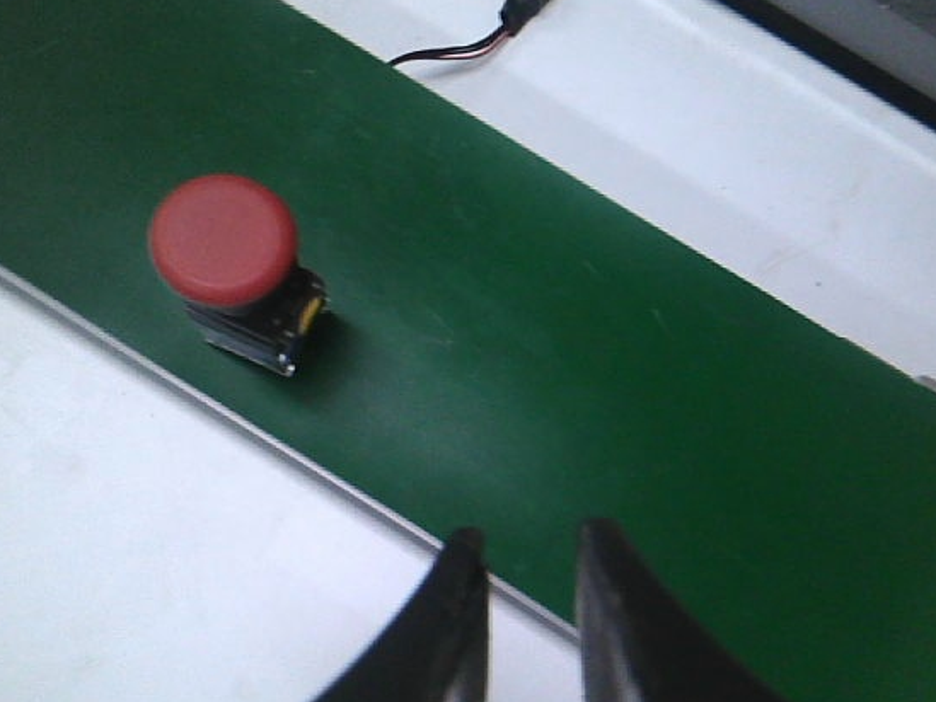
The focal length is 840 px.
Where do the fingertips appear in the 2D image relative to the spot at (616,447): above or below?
below
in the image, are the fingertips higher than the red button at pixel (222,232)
no
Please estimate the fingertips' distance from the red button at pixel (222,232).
roughly 15.0 centimetres
